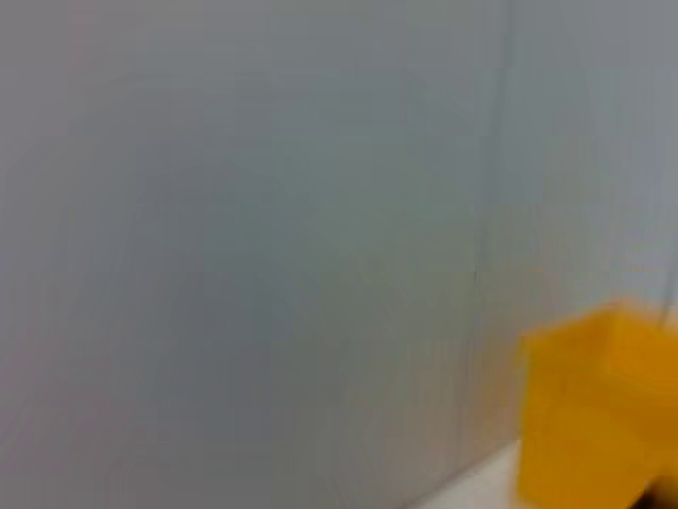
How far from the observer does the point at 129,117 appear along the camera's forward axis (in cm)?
25.7

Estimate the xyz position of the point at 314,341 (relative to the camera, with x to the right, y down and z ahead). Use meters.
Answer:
(-0.010, 0.048, 0.360)

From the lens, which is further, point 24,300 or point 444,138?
point 444,138

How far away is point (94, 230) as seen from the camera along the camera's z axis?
258mm

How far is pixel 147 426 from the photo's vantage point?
0.974ft

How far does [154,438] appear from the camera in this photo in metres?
0.301

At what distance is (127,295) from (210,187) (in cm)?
5.9

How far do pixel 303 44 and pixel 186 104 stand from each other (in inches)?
2.74

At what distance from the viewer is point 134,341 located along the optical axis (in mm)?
281

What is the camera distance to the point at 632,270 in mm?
659

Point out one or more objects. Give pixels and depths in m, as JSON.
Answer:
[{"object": "grey wall", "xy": [264, 232], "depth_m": 0.317}]

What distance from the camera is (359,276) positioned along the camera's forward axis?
373 millimetres

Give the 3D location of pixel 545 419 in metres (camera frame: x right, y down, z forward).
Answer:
(0.147, 0.112, 0.448)

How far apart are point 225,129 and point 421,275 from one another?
0.584ft

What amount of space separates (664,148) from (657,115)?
4.6 centimetres

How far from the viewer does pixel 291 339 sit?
1.140 feet

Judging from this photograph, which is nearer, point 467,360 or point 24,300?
point 24,300

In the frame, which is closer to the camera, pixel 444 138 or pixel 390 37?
pixel 390 37
